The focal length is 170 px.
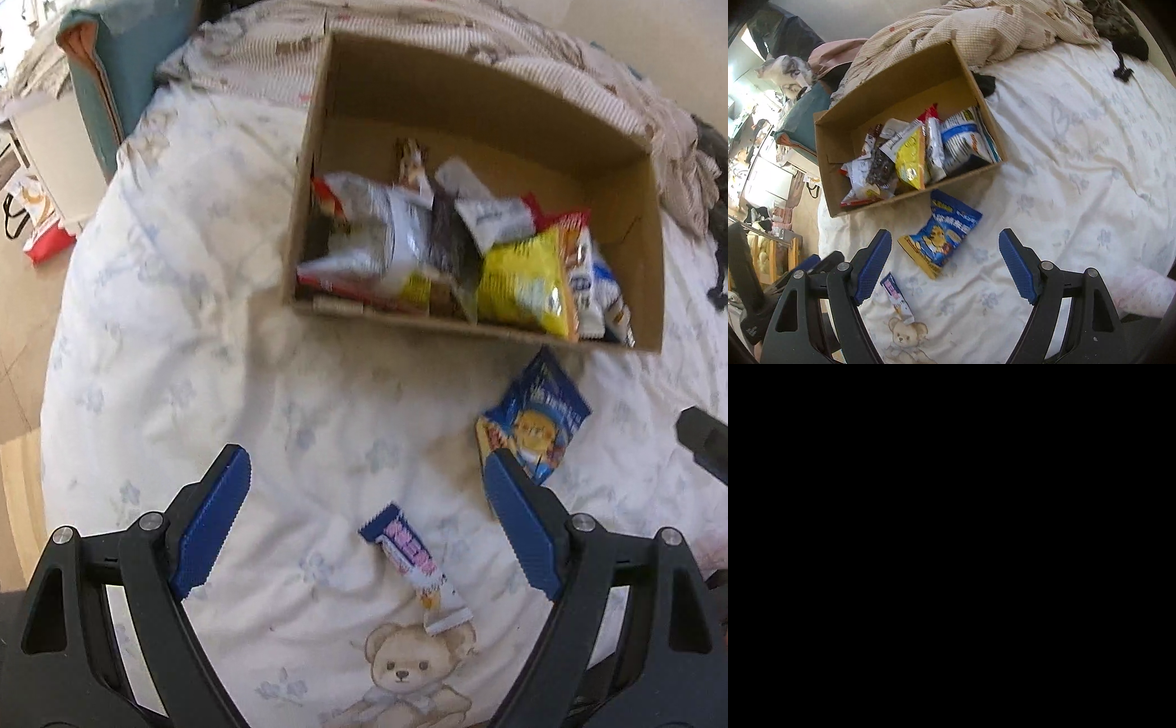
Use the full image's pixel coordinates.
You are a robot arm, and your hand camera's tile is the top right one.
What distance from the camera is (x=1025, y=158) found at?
0.764ft

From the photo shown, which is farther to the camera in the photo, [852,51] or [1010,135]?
[852,51]

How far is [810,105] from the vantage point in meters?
0.52

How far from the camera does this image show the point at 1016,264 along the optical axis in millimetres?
81

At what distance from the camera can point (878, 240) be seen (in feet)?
0.32

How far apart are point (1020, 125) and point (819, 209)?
22.18 inches

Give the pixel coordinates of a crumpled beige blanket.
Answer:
(994,30)

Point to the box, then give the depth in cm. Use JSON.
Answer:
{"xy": [907, 75], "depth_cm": 22.7}

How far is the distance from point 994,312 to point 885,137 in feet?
1.07

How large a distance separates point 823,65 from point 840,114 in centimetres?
77.1

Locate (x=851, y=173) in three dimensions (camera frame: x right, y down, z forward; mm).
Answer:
(-155, -23, 258)

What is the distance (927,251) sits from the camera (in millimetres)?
216

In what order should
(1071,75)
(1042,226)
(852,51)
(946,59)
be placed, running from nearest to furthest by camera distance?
(1042,226) → (946,59) → (1071,75) → (852,51)

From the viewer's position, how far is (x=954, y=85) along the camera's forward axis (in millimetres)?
272

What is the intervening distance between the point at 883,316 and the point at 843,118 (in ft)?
1.20

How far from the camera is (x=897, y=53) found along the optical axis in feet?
1.34

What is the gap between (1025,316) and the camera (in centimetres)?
15.0

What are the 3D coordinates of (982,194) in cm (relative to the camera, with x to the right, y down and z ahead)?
(5.4, 1.2, 24.5)

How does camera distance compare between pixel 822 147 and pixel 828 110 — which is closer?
pixel 828 110
